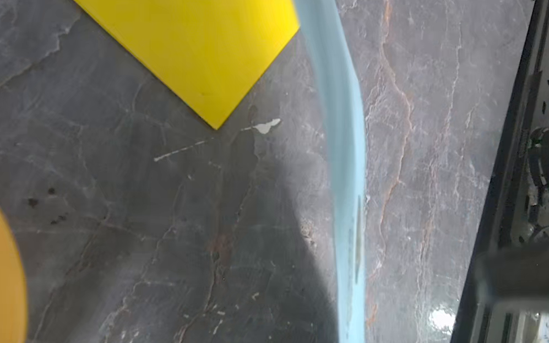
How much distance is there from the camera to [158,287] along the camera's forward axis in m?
0.167

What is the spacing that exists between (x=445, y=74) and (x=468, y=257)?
0.140 meters

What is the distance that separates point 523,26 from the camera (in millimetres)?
368

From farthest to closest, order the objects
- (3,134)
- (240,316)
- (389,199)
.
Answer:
(389,199), (240,316), (3,134)

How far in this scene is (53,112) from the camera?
0.529 feet

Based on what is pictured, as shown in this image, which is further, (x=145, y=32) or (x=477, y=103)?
(x=477, y=103)

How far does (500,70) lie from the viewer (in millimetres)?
328

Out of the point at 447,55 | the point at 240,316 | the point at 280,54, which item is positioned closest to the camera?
the point at 240,316

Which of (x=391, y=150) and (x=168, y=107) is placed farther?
(x=391, y=150)

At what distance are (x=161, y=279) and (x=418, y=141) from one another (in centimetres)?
18.8

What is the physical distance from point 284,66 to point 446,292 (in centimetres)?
18.4

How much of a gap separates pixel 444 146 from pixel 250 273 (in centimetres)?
17.8

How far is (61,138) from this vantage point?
16.1 centimetres

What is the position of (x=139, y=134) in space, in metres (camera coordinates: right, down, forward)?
(-0.056, -0.015, 0.174)

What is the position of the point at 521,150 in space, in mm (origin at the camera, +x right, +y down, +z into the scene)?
(230, -19, 310)

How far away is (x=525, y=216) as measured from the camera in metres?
0.291

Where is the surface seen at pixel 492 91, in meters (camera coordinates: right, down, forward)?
(0.203, -0.070, 0.316)

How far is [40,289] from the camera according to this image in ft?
0.494

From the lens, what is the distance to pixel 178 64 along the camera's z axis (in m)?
0.186

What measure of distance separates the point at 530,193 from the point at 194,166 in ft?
0.954

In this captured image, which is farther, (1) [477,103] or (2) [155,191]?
(1) [477,103]

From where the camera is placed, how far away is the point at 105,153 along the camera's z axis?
0.167 metres

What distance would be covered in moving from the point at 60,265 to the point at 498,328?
0.947ft
